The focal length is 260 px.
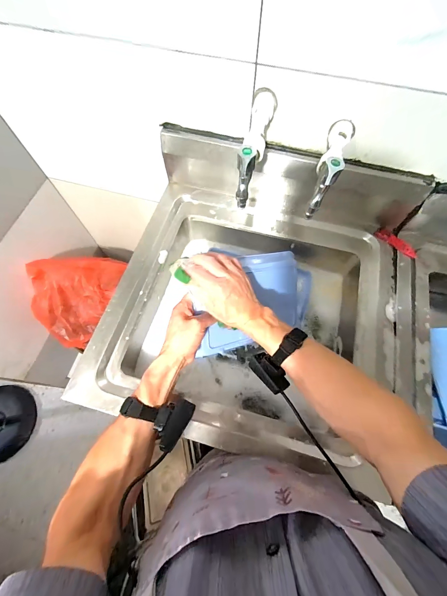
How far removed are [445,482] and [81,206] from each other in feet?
4.270

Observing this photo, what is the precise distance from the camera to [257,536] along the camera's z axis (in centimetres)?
24.6

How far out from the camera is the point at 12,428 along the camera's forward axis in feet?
4.544

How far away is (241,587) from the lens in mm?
197

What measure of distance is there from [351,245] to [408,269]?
13.5 centimetres

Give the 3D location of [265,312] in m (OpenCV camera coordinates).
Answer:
(0.071, 0.024, 0.438)

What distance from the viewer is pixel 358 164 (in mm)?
559

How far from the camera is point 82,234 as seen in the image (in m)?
1.176

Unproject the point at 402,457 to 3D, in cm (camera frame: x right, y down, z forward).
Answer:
(18.6, 16.6, 26.9)

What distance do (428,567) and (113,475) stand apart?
0.319 metres

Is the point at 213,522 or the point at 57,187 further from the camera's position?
the point at 57,187

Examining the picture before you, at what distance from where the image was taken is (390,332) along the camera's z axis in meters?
0.538

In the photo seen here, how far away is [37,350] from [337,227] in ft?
4.071

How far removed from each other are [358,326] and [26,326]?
1.207 m

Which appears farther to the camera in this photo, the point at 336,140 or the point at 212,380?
the point at 212,380

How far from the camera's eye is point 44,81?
776mm

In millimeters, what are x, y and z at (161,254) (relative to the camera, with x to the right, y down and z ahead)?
(-149, -105, 621)

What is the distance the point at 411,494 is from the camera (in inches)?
9.15

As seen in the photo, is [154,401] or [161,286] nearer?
[154,401]

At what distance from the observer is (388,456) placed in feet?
0.918

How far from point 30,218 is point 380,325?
1.184 meters

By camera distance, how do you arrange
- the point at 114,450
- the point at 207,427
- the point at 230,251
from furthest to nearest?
1. the point at 230,251
2. the point at 207,427
3. the point at 114,450

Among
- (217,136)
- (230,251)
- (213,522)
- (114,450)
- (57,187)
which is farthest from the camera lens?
(57,187)
